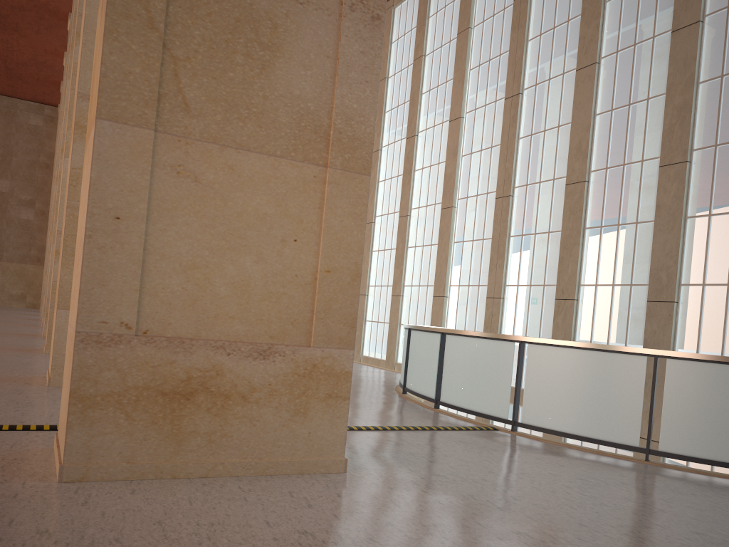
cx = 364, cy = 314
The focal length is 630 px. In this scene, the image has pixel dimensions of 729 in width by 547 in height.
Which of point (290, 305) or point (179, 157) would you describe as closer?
point (179, 157)

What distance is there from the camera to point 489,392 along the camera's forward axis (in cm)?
1211

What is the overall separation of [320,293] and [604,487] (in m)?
4.31

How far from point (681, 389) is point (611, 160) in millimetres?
10167

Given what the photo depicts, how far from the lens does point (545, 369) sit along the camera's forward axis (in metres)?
11.1

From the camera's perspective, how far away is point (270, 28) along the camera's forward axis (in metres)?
6.87

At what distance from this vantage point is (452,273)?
24.3 meters

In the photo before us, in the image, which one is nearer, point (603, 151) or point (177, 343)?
point (177, 343)

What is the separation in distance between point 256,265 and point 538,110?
16.7m

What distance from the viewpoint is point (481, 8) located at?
24.1 m

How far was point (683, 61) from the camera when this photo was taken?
15941 mm

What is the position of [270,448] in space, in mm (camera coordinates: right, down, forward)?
(-1044, 1489, 7027)

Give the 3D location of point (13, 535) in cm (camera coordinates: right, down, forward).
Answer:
(-259, 163, 466)

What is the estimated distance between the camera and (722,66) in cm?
1513

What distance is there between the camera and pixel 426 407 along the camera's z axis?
1387 cm

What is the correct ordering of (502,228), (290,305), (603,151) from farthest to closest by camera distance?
1. (502,228)
2. (603,151)
3. (290,305)

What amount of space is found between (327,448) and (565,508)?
2.70 meters

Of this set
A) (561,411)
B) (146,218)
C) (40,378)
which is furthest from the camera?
(40,378)

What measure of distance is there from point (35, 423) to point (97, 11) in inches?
318

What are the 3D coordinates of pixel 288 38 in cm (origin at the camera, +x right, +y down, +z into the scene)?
(-84, -306, 697)

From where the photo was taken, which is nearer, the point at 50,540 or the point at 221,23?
the point at 50,540

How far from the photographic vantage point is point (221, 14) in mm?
6623

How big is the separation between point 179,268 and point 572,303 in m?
14.5
